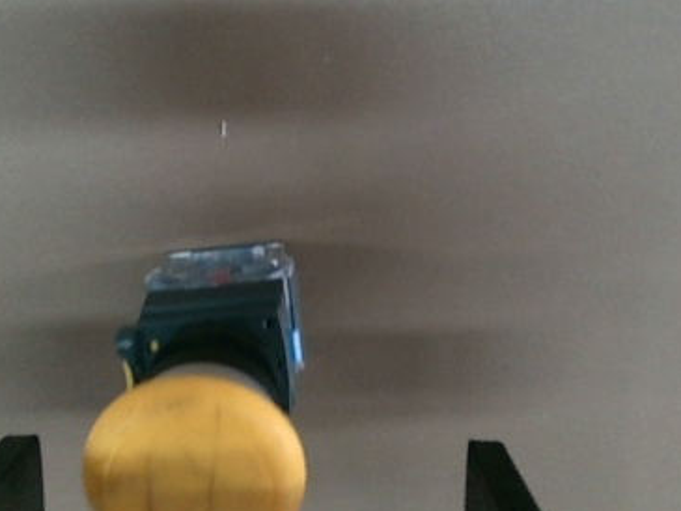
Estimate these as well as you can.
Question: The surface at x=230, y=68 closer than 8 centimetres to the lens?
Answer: No

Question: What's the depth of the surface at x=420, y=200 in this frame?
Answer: Roughly 19.2 centimetres from the viewpoint.

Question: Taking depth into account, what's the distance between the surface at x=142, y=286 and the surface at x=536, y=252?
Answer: Around 10.7 centimetres.

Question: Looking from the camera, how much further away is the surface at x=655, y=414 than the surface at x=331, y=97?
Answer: Close to 4.0 centimetres.

